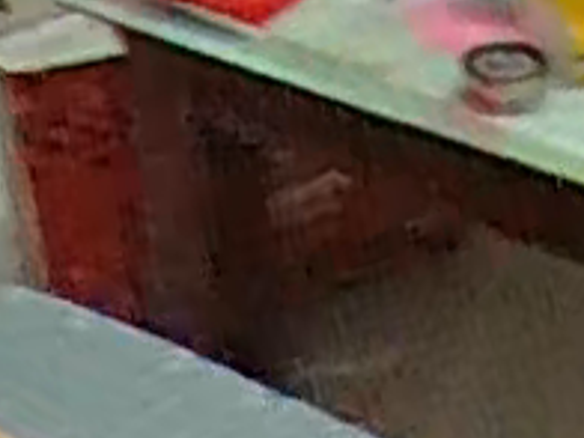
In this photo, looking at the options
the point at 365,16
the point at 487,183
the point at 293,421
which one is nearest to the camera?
the point at 293,421

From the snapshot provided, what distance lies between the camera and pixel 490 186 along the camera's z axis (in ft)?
4.147

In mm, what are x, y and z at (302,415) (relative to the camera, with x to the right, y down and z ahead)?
(6, 123, 1082)

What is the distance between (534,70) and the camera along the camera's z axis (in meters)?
1.289

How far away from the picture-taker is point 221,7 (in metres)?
1.479

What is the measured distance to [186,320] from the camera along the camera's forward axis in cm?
169.1

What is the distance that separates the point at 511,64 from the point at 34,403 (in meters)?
0.455

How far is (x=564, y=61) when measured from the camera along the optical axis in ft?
4.257

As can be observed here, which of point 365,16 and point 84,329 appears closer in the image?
point 84,329

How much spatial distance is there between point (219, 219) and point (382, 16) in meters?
0.230

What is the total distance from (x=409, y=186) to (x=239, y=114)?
17.8 centimetres

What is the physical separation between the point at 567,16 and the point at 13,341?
490mm

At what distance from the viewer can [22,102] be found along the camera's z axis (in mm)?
1585

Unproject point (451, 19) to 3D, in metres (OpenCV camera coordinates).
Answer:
(0.133, -0.166, 1.423)

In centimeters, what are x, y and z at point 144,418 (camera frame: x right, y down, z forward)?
(-9.1, 12.3, 106.4)

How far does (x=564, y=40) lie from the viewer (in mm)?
1302

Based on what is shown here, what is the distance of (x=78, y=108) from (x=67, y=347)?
0.507 meters

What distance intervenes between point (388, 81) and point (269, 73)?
0.418 feet

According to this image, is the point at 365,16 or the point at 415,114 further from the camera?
the point at 365,16

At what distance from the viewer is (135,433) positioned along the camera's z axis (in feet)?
3.452

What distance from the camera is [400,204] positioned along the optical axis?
1.268m

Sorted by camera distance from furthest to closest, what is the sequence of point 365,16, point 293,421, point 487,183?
point 365,16 > point 487,183 > point 293,421
